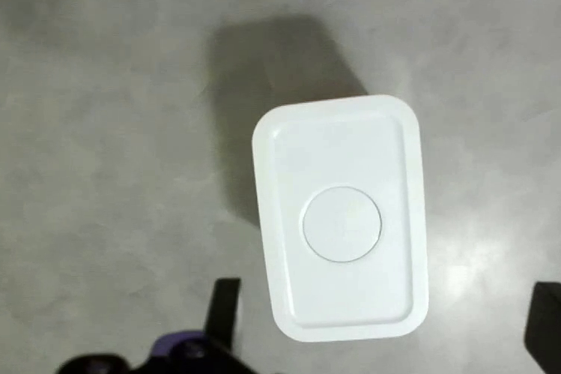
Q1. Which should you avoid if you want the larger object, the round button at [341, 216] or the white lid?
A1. The round button.

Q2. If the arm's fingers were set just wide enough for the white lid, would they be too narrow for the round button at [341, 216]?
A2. No.

